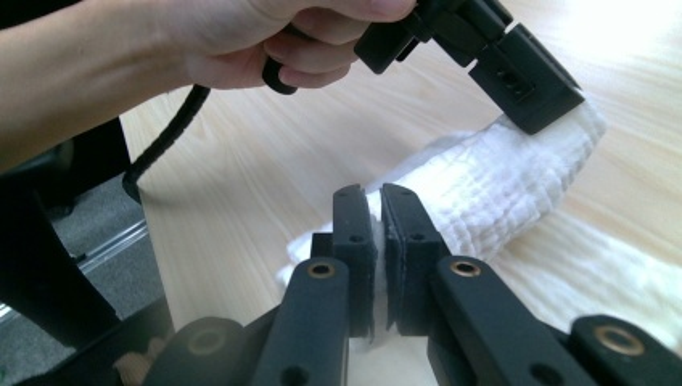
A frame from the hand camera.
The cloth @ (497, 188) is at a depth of 5 in.
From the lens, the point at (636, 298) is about 6 in away.
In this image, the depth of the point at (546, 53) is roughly 6 in.
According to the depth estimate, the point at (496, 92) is 6 in from the camera.
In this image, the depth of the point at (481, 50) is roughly 5 in.
